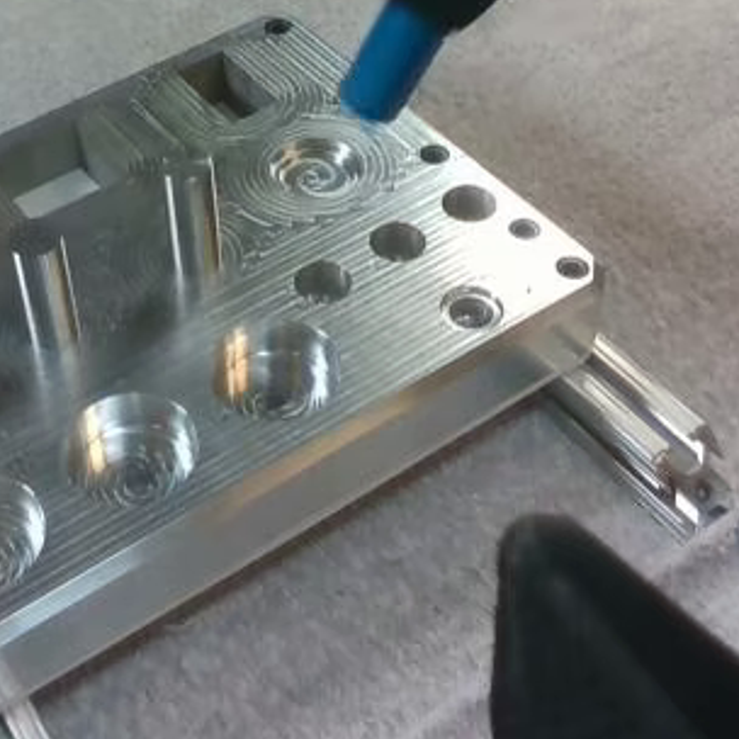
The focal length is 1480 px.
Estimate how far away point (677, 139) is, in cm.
58.2
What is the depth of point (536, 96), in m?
0.60
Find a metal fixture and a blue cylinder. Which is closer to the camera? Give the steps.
Metal fixture: at (79, 307), depth ≈ 48.0 cm
Blue cylinder: at (392, 59), depth ≈ 32.4 cm
Depths: 32.4 < 48.0
Closer: blue cylinder
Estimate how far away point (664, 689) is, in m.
0.08
